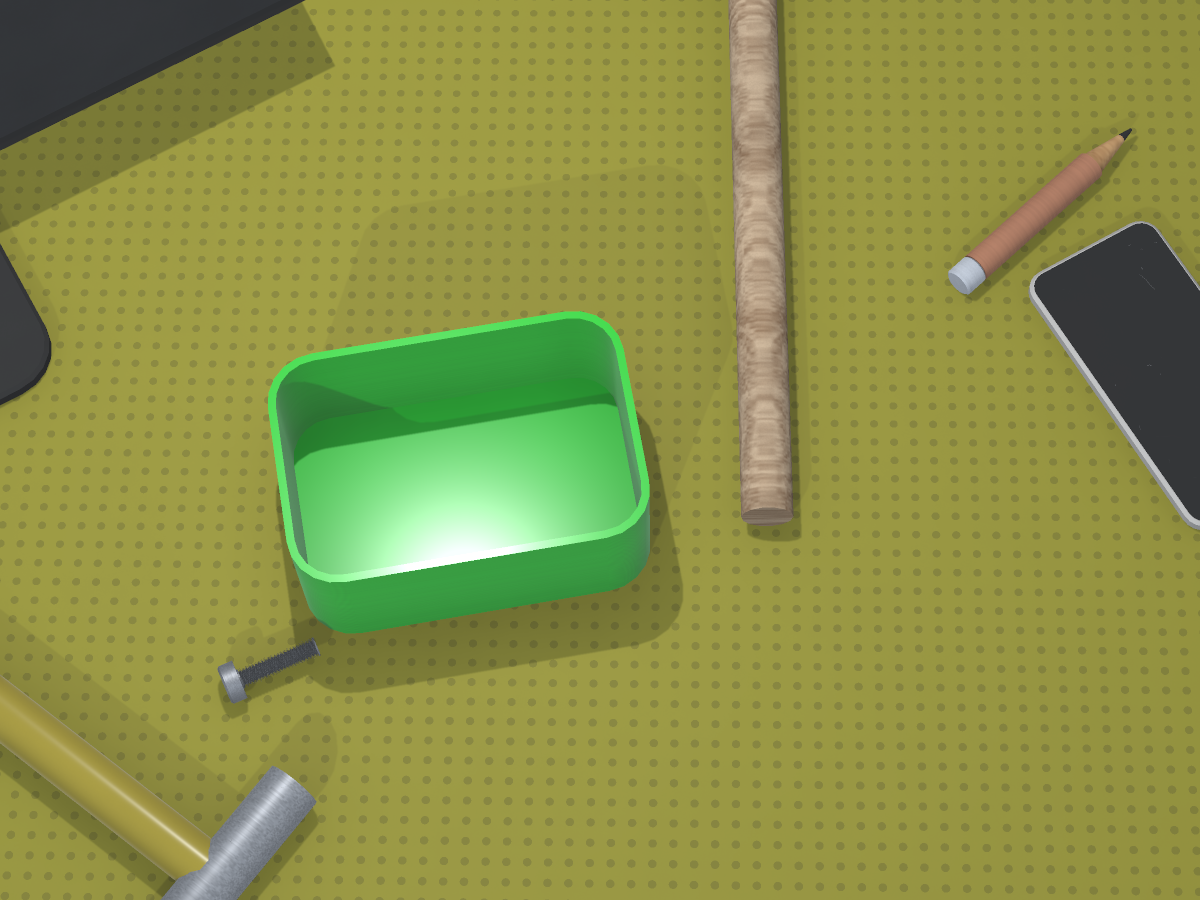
How far does the bin at pixel [461, 471] lie from the point of view of this shot in metres? 1.38
How far does the bolt at pixel [263, 669] lie from the point of view of this shot in metres? 1.33
How far does the marker at pixel [1033, 216] lie from the point of view of this shot in metres? 1.41
How far does the spot at [634, 385] lie from the point of view of this shot in metres? 1.40
How far does the spot at [753, 149] lie from the point of view of this shot in metres? 1.42
